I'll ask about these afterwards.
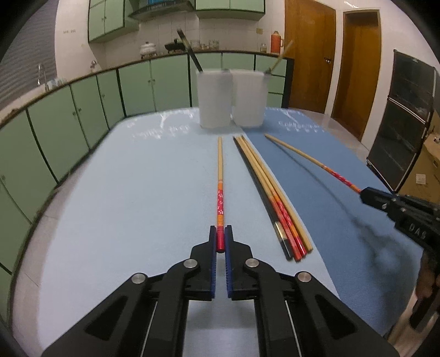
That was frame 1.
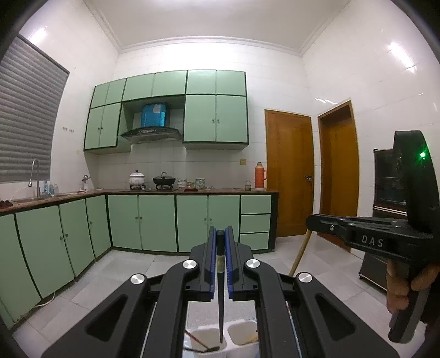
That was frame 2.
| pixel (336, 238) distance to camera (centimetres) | 206.3 |
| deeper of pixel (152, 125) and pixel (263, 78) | pixel (263, 78) |
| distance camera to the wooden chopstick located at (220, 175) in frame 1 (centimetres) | 21.1 |
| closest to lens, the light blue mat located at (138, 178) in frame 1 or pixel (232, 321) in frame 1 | pixel (232, 321) in frame 1 |
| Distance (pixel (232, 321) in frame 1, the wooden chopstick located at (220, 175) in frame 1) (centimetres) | 16.2 |
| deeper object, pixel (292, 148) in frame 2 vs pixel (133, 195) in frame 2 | pixel (292, 148) in frame 2 |
